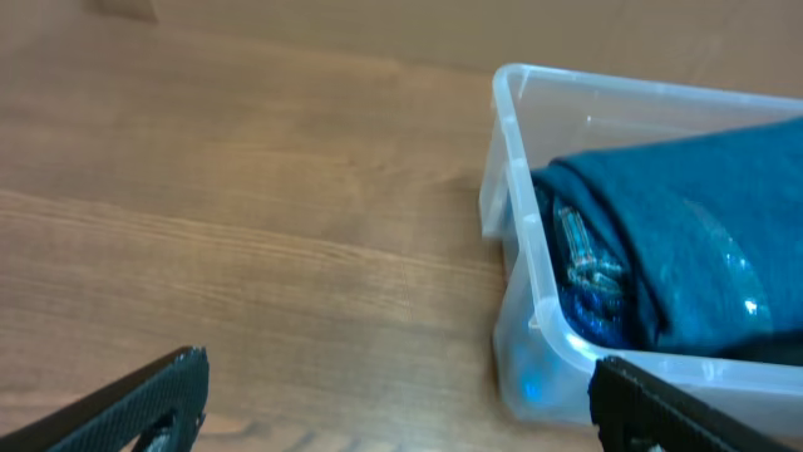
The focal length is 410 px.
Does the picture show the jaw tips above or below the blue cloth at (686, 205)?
below
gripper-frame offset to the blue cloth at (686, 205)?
18.8 cm to the right, then 3.3 cm down, then 17.6 cm forward
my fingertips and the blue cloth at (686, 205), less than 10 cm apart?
nope
